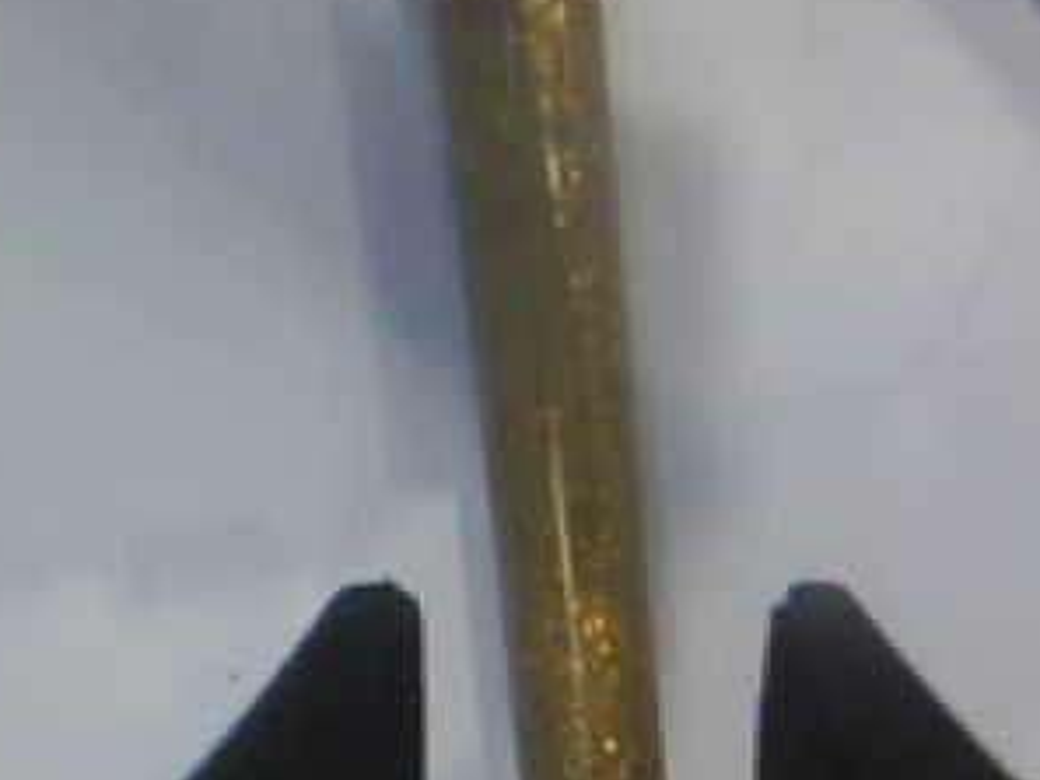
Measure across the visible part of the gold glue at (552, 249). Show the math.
True size ≈ 1.3 cm
Opposite edges: (468, 257), (618, 244)
Apparent size = sqrt((618 - 468)^2 + (257 - 244)^2) = 151 px
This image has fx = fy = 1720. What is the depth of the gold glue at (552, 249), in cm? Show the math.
Depth = focal length * true size / apparent size = 1720 * 1.3 / 151 = 14.8 cm
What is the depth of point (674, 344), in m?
0.16
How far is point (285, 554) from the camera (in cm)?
16.1
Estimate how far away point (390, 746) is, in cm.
10.0
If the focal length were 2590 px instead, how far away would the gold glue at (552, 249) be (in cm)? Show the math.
Depth = focal length * true size / apparent size = 2590 * 1.3 / 151 = 22.3 cm
